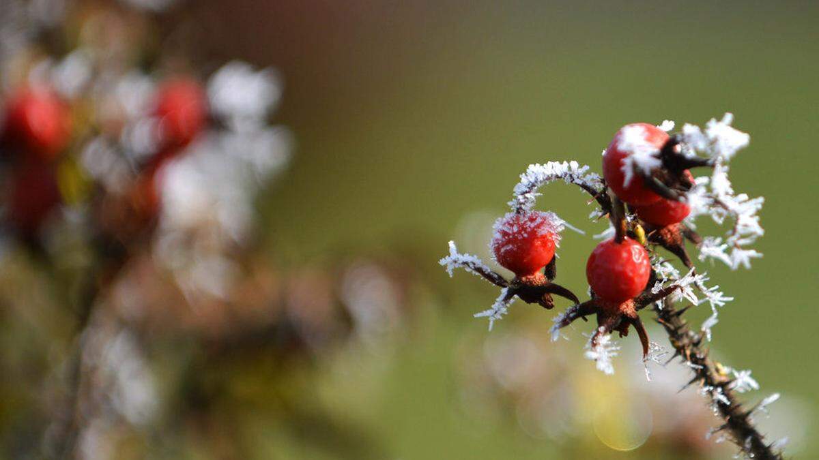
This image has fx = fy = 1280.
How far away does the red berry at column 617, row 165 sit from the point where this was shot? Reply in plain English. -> The z-distance from the camera to the red berry at column 617, row 165 is 214 mm.
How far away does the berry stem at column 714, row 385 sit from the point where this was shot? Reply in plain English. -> The z-distance from the camera to the berry stem at column 714, row 385 is 223 mm.
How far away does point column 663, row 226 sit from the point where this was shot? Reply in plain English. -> The z-distance from the camera to point column 663, row 226 is 226 mm.
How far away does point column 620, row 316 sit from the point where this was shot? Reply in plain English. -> The z-distance from the camera to point column 620, row 316 is 226 mm.
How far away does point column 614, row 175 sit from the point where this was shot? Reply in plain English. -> The z-distance from the camera to point column 614, row 175 is 214 mm.
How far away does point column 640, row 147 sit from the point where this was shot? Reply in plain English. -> The z-distance from the camera to point column 640, row 147 is 211 mm.
